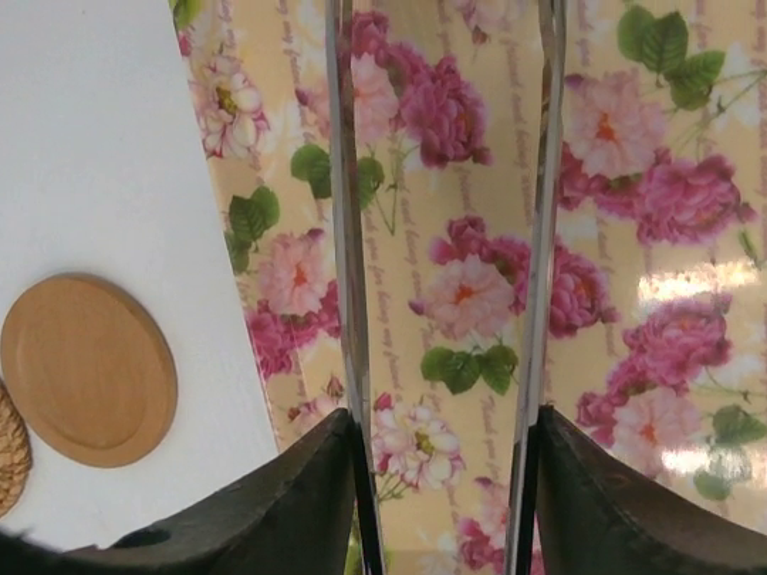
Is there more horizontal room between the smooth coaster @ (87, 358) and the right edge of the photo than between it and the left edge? yes
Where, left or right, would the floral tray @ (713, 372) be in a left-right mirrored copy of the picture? left
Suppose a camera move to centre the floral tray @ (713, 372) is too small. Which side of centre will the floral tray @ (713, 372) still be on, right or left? right
